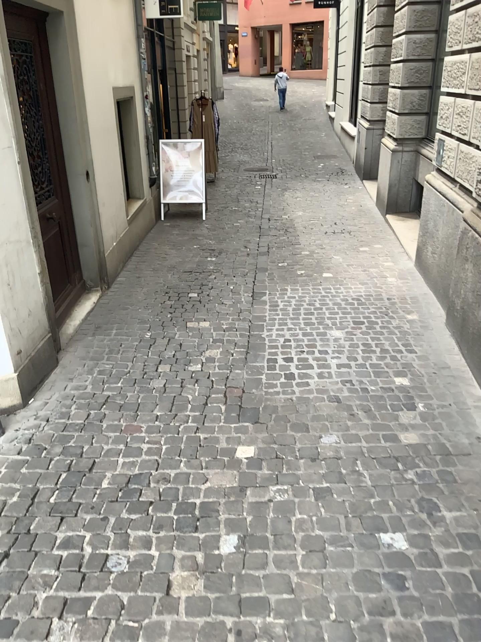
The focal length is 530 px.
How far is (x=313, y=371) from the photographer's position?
3.55 metres

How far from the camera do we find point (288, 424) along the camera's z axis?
2979 millimetres

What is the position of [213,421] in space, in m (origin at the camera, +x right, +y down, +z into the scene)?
(-0.15, 0.61, 3.01)

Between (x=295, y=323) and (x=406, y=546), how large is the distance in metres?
2.34

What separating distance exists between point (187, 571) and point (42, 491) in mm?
845

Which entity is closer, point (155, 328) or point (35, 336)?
point (35, 336)

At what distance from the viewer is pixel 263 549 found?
2.10 metres

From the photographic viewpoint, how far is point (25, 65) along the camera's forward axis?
3510 mm

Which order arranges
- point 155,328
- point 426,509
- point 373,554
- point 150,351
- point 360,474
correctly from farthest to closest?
point 155,328, point 150,351, point 360,474, point 426,509, point 373,554

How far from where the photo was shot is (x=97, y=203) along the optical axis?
15.5 ft

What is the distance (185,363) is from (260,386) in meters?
0.60

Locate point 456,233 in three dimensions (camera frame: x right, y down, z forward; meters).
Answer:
(1.72, -0.64, 4.23)

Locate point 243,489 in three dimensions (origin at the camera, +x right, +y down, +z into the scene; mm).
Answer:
(16, 806, 2457)

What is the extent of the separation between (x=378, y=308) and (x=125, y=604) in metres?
3.27

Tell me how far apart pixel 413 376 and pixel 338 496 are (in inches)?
52.0

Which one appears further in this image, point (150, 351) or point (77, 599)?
point (150, 351)

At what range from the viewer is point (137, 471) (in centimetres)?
258

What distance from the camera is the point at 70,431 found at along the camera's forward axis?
9.48ft

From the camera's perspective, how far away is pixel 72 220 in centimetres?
444

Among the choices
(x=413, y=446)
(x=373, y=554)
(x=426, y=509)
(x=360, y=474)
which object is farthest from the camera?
(x=413, y=446)

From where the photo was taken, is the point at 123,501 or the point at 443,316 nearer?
the point at 123,501

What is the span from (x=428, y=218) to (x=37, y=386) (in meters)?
3.55

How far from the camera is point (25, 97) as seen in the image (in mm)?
3615
